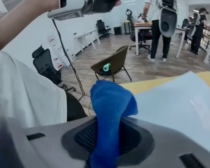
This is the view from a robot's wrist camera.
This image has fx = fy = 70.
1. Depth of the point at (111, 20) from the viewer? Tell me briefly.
The depth of the point at (111, 20) is 344.8 cm.
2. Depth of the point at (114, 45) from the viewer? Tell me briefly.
The depth of the point at (114, 45) is 260.1 cm.
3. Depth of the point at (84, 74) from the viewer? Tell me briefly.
The depth of the point at (84, 74) is 175.9 cm.
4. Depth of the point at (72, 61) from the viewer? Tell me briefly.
The depth of the point at (72, 61) is 263.0 cm.
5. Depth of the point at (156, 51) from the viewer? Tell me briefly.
The depth of the point at (156, 51) is 115.6 cm.
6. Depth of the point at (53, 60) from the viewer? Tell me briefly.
The depth of the point at (53, 60) is 207.8 cm.
